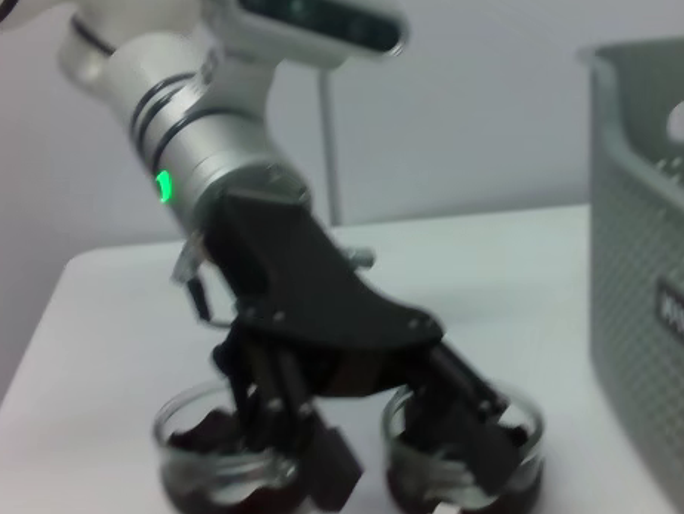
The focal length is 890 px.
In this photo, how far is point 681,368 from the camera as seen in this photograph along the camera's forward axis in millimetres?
392

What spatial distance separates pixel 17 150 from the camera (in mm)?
761

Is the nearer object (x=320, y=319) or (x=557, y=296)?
(x=320, y=319)

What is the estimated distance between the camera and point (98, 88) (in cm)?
45.5

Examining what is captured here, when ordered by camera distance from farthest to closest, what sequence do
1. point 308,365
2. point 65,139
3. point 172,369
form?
1. point 65,139
2. point 172,369
3. point 308,365

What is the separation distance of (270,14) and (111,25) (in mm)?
118

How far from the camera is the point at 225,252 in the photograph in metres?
0.387

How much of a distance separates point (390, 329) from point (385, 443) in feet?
0.273

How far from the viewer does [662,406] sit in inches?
16.41

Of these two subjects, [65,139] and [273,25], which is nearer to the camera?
[273,25]

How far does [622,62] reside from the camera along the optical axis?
19.50 inches

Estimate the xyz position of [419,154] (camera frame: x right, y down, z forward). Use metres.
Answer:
(0.068, -0.090, 0.785)

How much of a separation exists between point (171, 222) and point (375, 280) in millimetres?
215

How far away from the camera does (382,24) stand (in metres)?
0.381

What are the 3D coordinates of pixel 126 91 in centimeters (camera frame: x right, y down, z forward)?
(-10.3, -8.0, 43.6)

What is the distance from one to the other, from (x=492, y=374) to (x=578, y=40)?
14.06 inches

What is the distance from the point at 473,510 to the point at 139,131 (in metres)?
0.229

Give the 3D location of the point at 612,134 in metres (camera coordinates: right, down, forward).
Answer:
(0.135, -0.061, 0.440)

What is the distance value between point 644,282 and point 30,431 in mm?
342

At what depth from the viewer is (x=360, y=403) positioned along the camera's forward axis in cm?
51.8

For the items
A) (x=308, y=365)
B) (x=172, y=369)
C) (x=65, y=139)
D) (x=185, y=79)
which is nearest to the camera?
(x=308, y=365)

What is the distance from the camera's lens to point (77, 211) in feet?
2.564

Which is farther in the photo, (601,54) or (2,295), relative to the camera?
(2,295)
